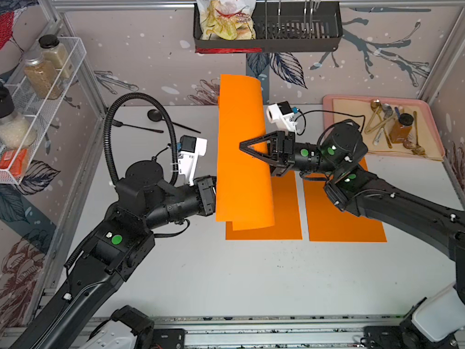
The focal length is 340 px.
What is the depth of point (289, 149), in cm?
61.8
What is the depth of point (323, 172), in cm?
65.7
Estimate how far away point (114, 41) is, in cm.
108.3
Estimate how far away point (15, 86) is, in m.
0.78
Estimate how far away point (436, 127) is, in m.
1.15
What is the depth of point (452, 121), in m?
1.11
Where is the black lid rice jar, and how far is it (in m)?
(14, 131), 0.689 m
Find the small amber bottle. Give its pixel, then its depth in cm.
(400, 132), 107.2 cm
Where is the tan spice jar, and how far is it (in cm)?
(52, 50), 81.5 cm
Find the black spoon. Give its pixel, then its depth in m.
(153, 115), 1.184 m
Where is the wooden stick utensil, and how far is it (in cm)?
(415, 113), 120.0 cm
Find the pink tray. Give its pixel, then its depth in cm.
(328, 100), 124.4 cm
